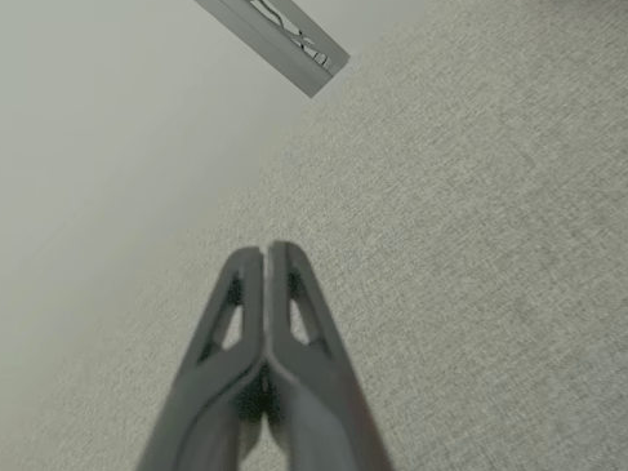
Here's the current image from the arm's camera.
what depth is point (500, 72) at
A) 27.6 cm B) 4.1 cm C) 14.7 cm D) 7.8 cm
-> A
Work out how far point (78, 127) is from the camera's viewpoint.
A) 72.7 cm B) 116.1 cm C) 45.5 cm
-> A
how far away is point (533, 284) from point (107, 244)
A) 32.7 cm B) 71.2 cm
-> B
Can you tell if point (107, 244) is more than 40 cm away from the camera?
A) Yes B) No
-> A
